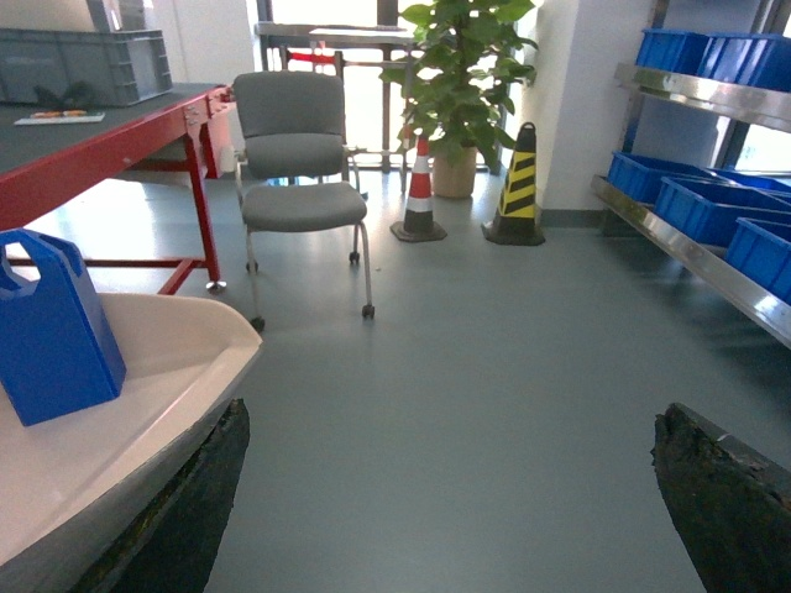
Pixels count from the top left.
<question>How far sideways must you move the gripper to be aligned with the tray located at [136, 394] (centimetres)?</question>
<answer>left 15.7cm</answer>
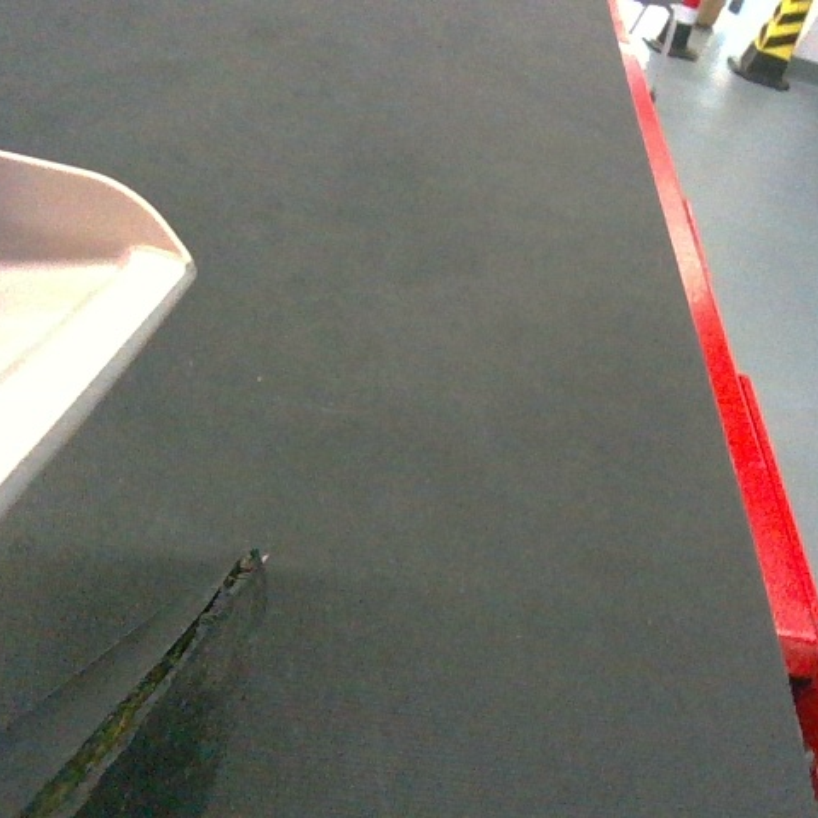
<question>How far sideways must you move the gripper to be aligned with the tray located at [41, 290] (centimetres)?</question>
<answer>left 16.4cm</answer>
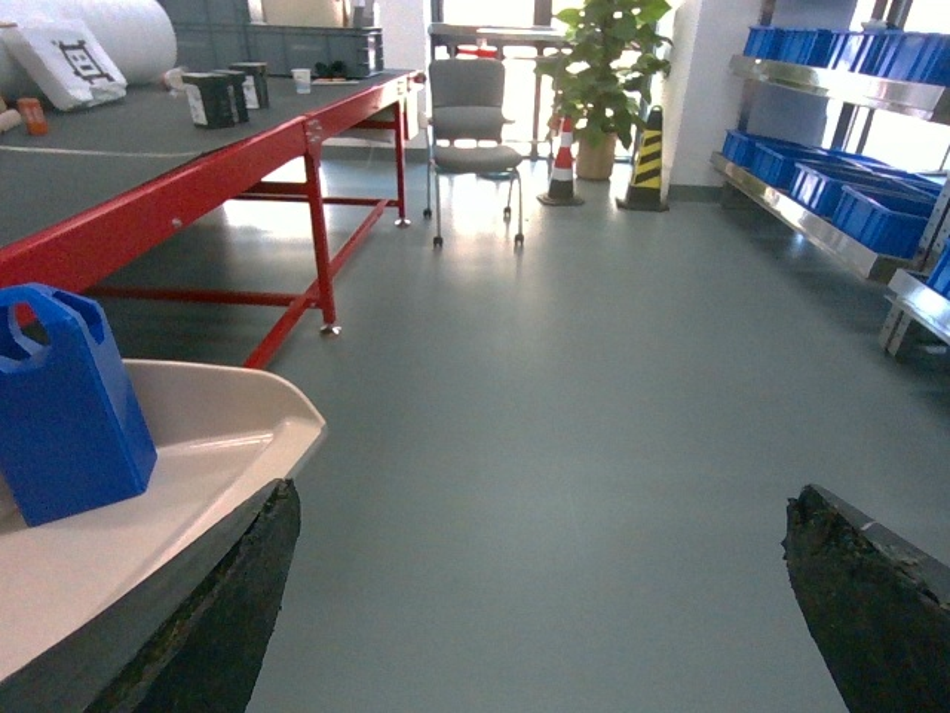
<question>How far sideways must you move the gripper to be aligned with the tray located at [180, 447] (centimetres)?</question>
<answer>left 16.4cm</answer>
